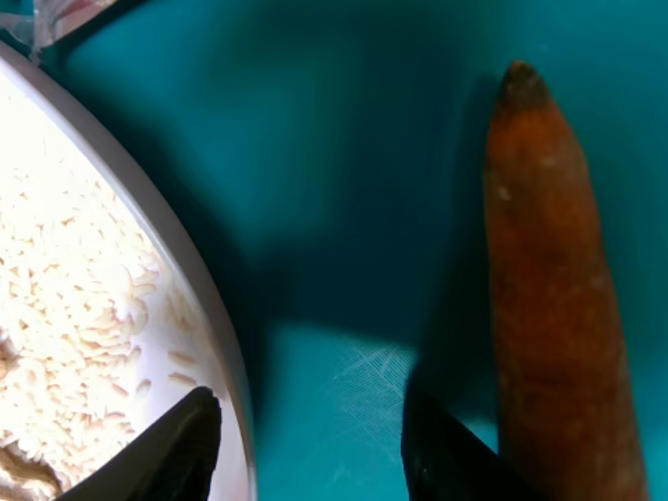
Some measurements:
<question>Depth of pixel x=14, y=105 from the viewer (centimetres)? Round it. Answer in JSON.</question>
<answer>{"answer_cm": 8}</answer>
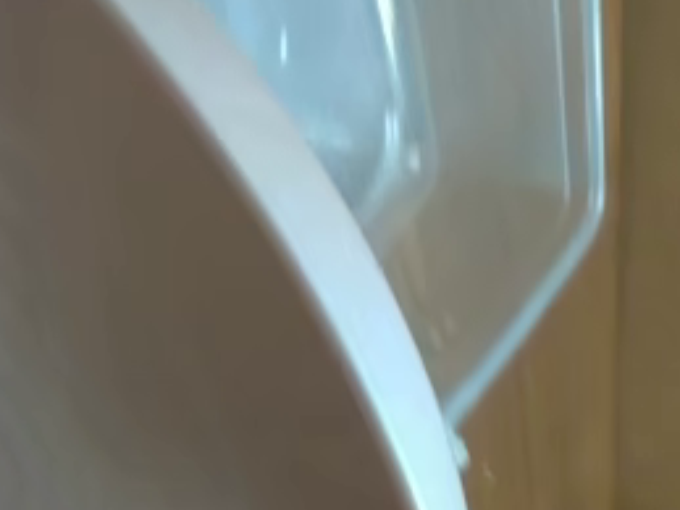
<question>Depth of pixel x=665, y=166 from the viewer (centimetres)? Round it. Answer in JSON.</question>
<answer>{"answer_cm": 64}</answer>
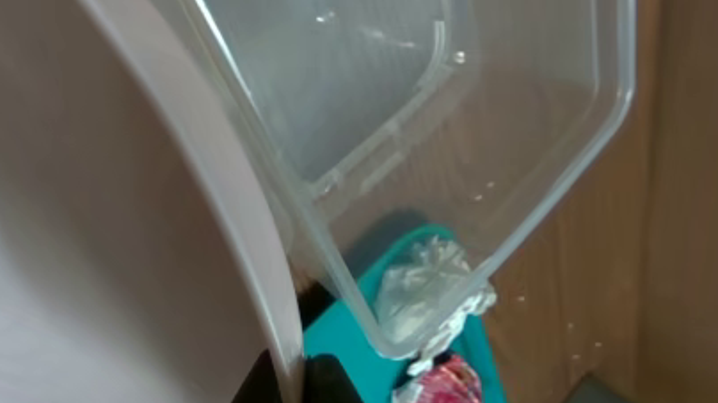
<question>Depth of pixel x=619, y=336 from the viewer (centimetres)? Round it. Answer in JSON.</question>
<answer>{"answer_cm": 80}</answer>
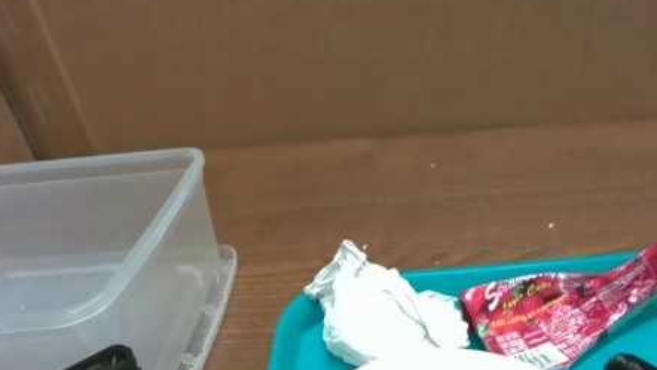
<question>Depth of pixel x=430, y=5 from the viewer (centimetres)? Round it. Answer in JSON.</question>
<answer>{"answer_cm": 54}</answer>
